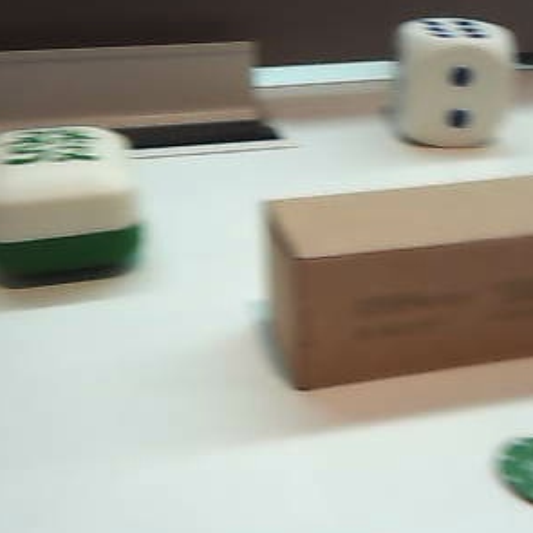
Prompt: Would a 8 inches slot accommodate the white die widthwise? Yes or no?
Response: Yes

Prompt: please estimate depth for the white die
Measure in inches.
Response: 23.9

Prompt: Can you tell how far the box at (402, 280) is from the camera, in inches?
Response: 14.1

